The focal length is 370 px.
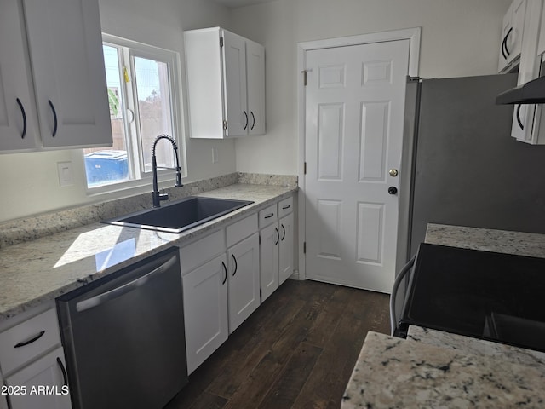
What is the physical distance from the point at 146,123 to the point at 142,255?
1.26 metres

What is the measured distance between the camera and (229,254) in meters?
2.31

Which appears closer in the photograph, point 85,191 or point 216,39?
point 85,191

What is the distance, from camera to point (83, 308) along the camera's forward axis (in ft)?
4.35

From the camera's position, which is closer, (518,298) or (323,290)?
(518,298)

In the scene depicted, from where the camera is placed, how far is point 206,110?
9.18 feet

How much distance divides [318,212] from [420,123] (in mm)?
1427

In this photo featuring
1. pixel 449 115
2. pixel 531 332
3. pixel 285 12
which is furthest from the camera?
pixel 285 12

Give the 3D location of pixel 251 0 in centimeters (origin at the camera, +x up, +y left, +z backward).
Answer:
(170, 17, -308)

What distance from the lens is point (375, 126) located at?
2.97m

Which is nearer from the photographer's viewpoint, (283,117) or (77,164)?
(77,164)

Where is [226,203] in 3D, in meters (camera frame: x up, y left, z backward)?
(0.01, 0.33, -2.66)

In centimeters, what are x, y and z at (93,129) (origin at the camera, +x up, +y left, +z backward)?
(34, 83, -170)

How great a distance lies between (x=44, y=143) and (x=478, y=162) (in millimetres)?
2080

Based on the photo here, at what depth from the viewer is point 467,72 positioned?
2633mm

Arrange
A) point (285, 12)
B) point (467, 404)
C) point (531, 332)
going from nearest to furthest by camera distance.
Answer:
1. point (467, 404)
2. point (531, 332)
3. point (285, 12)

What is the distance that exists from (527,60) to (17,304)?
213cm

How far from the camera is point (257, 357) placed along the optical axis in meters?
2.32

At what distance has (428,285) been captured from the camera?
1157mm

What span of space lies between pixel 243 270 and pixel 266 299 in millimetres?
664

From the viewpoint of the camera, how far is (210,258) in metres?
2.12

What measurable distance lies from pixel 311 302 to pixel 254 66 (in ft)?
6.64

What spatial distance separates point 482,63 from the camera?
8.47 ft
